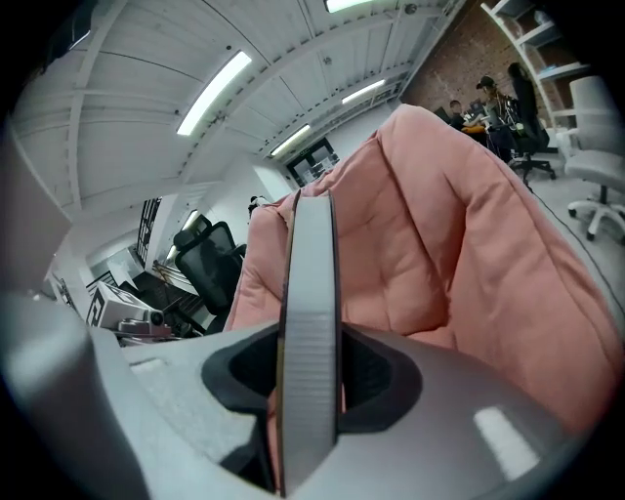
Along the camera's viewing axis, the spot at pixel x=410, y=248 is 0.9 ft out.
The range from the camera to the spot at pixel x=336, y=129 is 12.9 ft.
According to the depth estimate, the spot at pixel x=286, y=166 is 15.5 ft from the camera.
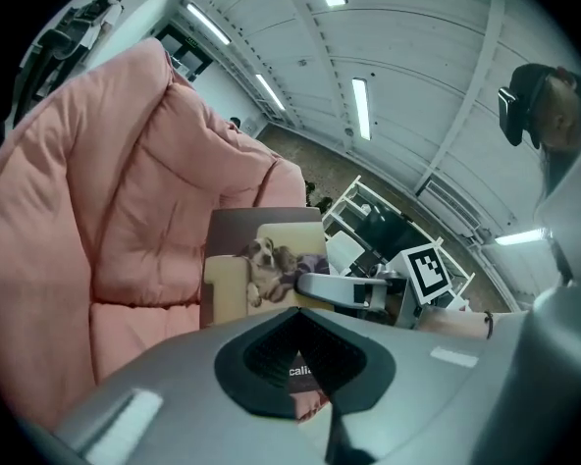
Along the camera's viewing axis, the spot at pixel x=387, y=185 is 10.5 ft out.
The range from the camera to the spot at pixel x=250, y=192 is 1.4 ft.
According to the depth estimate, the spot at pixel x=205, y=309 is 0.4 ft from the camera.
